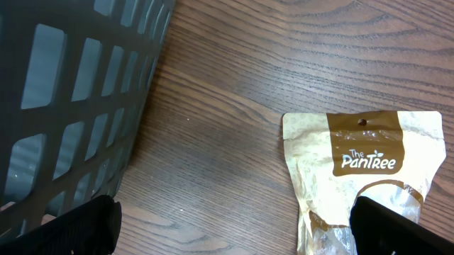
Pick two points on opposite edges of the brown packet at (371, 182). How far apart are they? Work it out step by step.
Physical span: about 14.0 cm
Endpoints: (292, 184), (431, 181)
Span in pixels = sqrt((431 - 292)^2 + (184 - 181)^2) = 139 px
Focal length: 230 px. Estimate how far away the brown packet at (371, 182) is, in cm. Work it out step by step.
Depth = focal length * physical span / span in pixels = 230 * 14.0 / 139 = 23.2 cm
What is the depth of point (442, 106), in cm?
22.7
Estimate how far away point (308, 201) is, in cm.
23.9
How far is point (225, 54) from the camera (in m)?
0.228
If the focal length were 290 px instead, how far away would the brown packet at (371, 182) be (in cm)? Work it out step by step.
Depth = focal length * physical span / span in pixels = 290 * 14.0 / 139 = 29.2 cm
